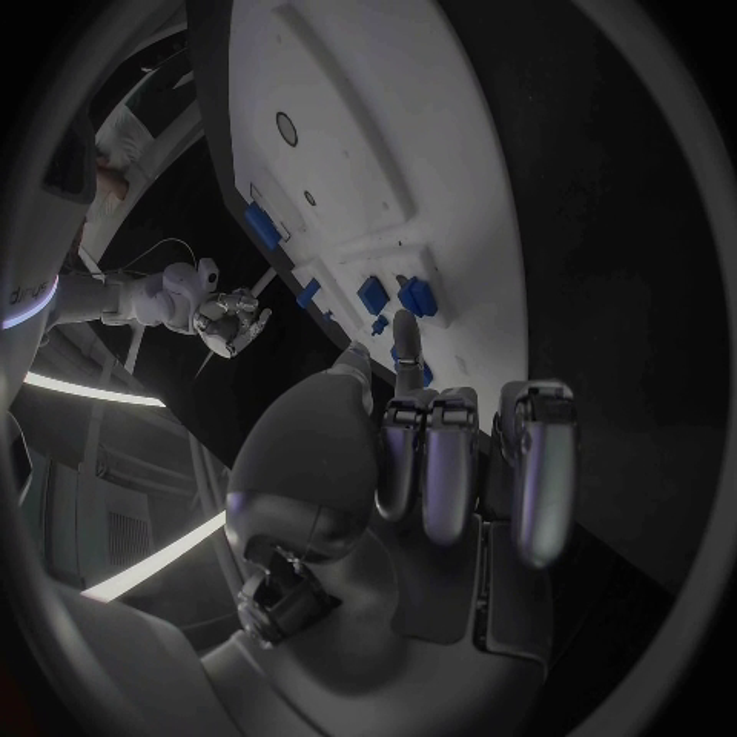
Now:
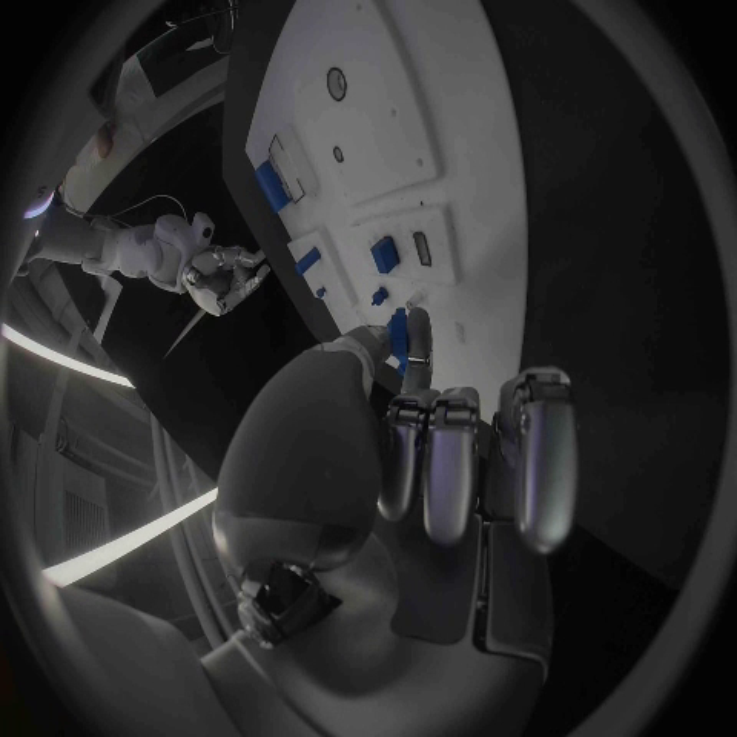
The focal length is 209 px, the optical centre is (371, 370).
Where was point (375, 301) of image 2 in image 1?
[375, 331]
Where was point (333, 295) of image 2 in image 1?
[340, 318]
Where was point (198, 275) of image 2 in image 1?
[207, 321]
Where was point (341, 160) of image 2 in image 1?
[314, 203]
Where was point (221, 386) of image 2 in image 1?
[251, 400]
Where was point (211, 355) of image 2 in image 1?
[238, 372]
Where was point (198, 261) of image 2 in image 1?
[205, 309]
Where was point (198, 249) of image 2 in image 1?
[205, 295]
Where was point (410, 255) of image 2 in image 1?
[398, 295]
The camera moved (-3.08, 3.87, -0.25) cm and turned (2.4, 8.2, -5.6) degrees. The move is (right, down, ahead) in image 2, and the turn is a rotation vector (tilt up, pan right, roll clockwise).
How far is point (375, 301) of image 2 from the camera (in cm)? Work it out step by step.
In image 1: (375, 331)
Lens distortion: too large to triangulate
Estimated depth ≈ 24.4 cm
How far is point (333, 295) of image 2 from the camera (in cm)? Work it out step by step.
In image 1: (340, 318)
Lens distortion: too large to triangulate
Estimated depth ≈ 33.5 cm
